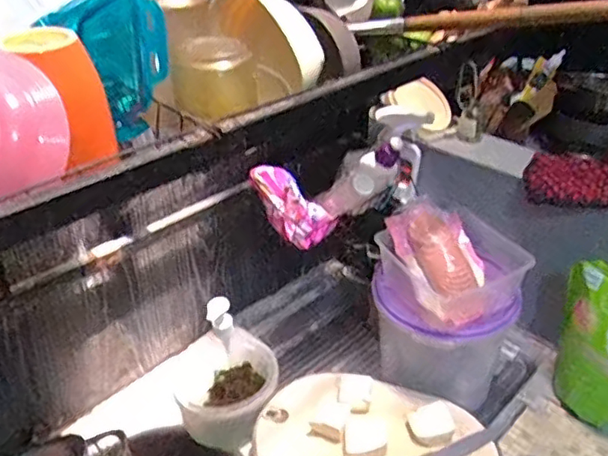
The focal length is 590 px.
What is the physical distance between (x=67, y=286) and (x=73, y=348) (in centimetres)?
9.8

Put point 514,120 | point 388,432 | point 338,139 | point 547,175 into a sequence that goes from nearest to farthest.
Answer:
point 388,432 → point 547,175 → point 338,139 → point 514,120

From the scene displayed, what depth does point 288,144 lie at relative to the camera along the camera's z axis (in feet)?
3.18

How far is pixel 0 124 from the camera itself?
39.4cm

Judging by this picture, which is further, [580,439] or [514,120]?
[514,120]

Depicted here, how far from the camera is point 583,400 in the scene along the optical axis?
85.3 centimetres

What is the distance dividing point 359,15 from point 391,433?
54.1cm

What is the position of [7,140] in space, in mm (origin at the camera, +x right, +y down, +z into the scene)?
(-191, -57, 394)

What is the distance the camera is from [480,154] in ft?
3.29

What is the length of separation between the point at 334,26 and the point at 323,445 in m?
0.52

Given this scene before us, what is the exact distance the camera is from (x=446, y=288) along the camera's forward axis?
0.80 metres

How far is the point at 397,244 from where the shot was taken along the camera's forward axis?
33.76 inches

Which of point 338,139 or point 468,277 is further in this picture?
point 338,139

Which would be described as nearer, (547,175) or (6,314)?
(6,314)

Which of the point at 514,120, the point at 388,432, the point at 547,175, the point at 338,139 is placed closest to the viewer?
the point at 388,432

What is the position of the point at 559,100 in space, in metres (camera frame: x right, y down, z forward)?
(0.590, -0.294, 1.320)

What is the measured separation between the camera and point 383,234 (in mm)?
863

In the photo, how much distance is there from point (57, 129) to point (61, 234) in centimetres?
40.0

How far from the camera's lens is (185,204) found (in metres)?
0.86

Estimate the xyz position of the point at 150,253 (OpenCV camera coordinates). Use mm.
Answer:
(-221, 36, 875)

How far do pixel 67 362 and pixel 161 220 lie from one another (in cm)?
23.5

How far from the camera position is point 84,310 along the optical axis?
84.0 cm

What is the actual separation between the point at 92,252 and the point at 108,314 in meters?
0.13
